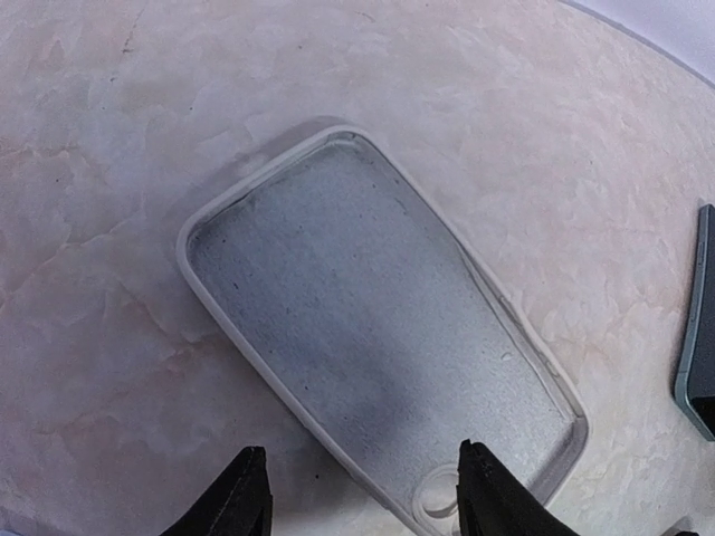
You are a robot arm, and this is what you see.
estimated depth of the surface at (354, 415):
0.11m
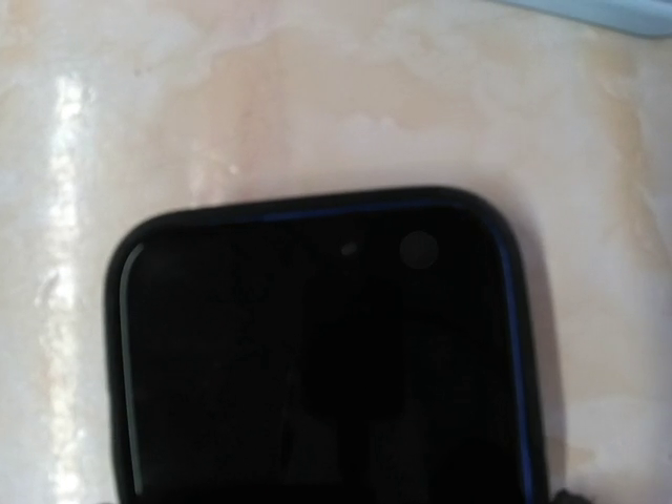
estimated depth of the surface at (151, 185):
0.11m
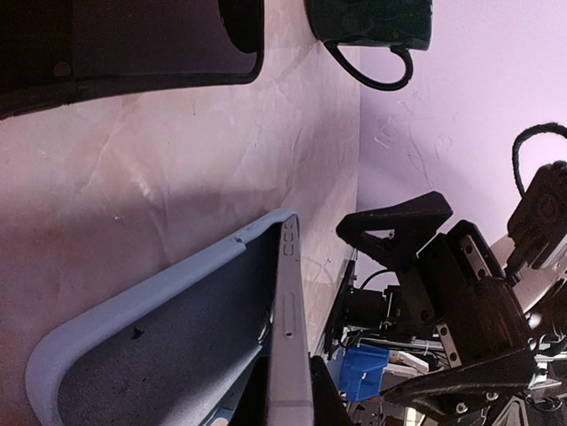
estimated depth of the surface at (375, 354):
0.73m
